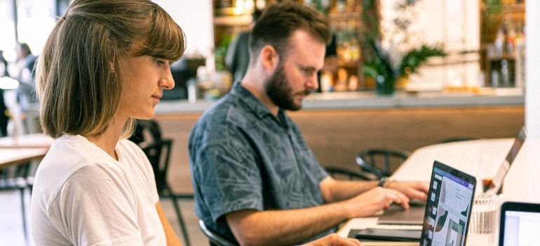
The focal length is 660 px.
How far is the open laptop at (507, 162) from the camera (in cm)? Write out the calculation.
Endpoints: (524, 125), (489, 194)
True size ≈ 23.5 cm
Size in pixels = √((524 − 489)² + (194 − 125)²) = 77 px
Depth = focal length × true size / size in pixels = 660 × 23.5 / 77 = 201.4 cm
